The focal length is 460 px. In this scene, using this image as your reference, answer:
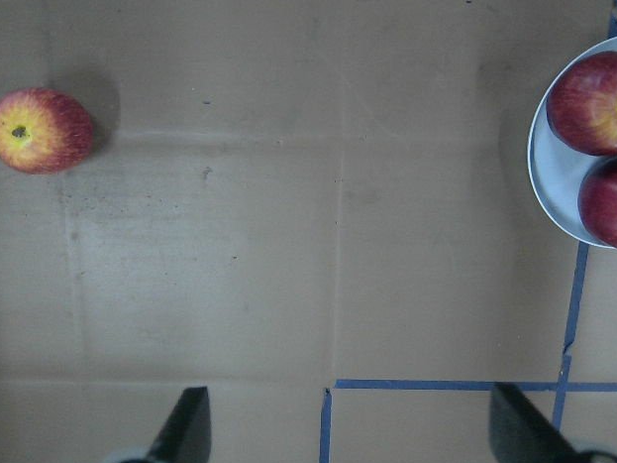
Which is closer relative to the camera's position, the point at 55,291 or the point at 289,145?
the point at 289,145

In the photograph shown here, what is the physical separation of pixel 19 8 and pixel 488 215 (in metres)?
0.45

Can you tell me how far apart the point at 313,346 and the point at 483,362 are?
0.17 meters

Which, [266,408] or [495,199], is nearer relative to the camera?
[495,199]

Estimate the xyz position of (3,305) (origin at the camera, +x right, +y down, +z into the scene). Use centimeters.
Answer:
(-29.4, 7.2, 44.5)

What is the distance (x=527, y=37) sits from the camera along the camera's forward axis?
1.286 feet

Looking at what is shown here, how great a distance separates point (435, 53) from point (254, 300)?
0.909 ft

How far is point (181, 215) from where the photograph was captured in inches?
16.78

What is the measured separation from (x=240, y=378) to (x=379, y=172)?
0.24 m

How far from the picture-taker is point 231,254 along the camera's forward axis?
0.43m

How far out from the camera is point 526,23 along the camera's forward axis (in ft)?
1.28

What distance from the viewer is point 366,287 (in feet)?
1.44

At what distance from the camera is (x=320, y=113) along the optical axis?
16.02 inches

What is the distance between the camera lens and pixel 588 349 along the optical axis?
451mm

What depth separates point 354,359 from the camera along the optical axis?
0.46m

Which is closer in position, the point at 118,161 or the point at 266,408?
the point at 118,161

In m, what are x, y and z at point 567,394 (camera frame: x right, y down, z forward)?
(0.262, 0.164, 0.462)

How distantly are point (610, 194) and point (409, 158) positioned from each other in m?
0.16

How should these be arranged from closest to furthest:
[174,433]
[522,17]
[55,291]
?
[174,433] → [522,17] → [55,291]

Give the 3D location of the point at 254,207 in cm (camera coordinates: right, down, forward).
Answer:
(-5.0, -2.2, 42.4)

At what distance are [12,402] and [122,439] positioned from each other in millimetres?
116

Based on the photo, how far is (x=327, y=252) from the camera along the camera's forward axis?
17.03 inches

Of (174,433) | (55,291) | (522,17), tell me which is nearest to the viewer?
(174,433)
